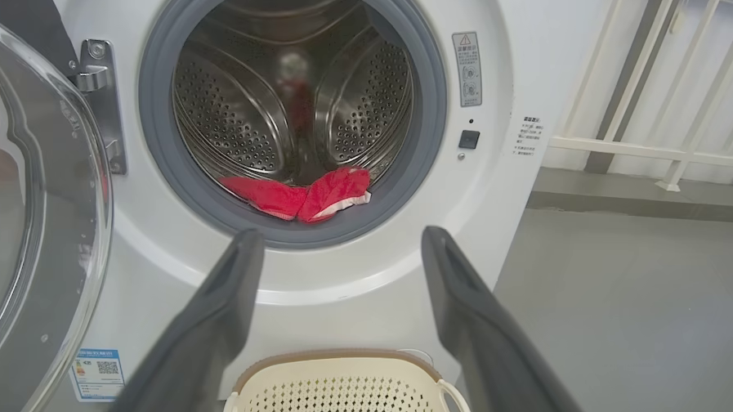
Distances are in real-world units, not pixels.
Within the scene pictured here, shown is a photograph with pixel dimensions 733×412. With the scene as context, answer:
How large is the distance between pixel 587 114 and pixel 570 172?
0.235 metres

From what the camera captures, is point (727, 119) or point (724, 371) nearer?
point (724, 371)

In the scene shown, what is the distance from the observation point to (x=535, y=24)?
398 millimetres

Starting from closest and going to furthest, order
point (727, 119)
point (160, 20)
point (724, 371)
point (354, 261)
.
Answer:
point (160, 20) → point (354, 261) → point (724, 371) → point (727, 119)

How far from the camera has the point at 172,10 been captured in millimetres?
352

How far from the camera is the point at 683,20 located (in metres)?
1.232

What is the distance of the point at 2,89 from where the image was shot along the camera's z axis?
24.0cm

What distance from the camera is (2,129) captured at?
0.259 metres

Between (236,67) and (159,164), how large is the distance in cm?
32.9

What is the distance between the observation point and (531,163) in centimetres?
47.9

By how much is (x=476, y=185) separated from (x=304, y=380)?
1.166ft

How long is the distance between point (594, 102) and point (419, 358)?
46.01 inches

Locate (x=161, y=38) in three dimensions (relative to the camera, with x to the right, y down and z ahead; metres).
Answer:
(-0.201, -0.164, 0.363)

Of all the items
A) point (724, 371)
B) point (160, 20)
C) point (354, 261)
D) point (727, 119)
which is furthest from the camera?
point (727, 119)

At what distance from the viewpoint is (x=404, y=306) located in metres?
0.561

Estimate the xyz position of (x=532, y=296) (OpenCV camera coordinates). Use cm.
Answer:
(39.1, 21.2, 98.7)

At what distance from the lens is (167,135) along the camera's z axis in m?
0.415

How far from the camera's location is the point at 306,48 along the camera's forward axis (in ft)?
2.245

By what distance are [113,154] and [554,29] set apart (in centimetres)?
48.5

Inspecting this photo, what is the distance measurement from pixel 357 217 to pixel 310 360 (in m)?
0.216

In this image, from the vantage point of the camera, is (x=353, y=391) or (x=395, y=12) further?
(x=353, y=391)

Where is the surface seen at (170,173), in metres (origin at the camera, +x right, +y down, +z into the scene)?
(-0.222, -0.036, 0.436)

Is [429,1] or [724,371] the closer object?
[429,1]
